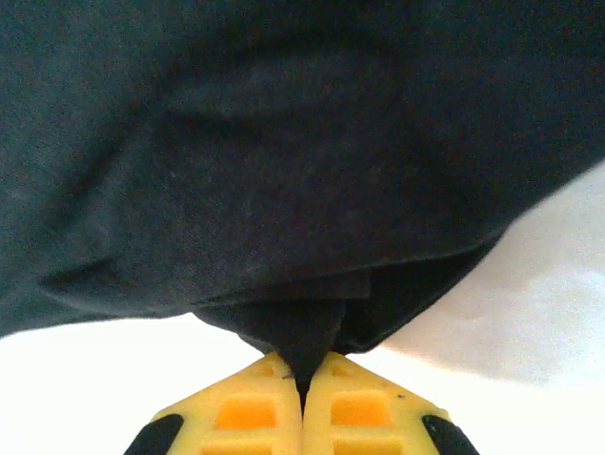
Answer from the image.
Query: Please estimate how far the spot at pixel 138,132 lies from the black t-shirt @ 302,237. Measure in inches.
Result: ~2.0 inches
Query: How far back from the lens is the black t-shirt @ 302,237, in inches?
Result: ~3.3 inches
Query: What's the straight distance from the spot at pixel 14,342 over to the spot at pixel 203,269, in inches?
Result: ~5.3 inches
